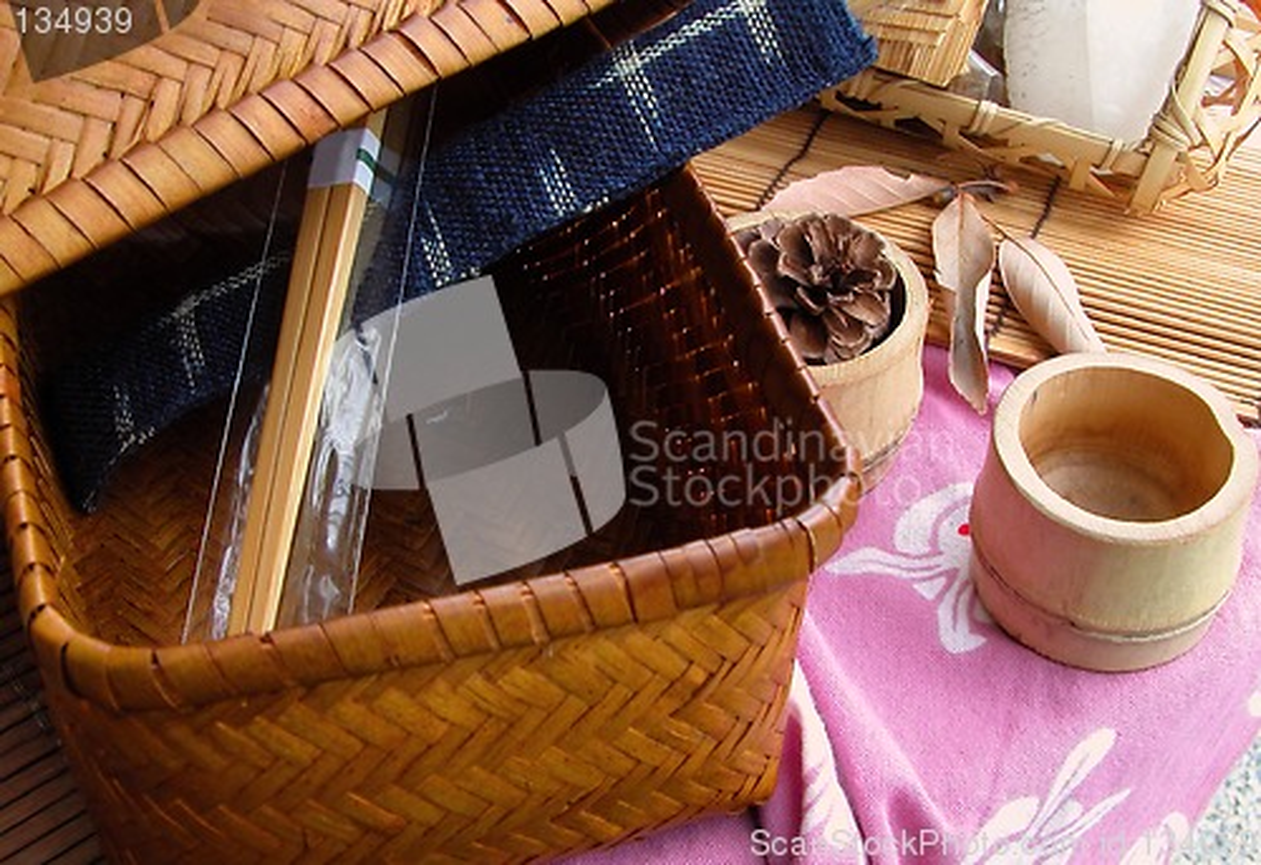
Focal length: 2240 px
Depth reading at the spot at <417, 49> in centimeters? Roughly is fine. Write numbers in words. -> fifty-nine centimetres
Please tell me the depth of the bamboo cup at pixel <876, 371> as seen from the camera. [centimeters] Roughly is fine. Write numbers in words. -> sixty-five centimetres
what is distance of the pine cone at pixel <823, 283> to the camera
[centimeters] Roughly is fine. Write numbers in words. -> sixty-six centimetres
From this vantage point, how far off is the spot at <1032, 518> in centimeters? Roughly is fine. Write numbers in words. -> sixty-one centimetres
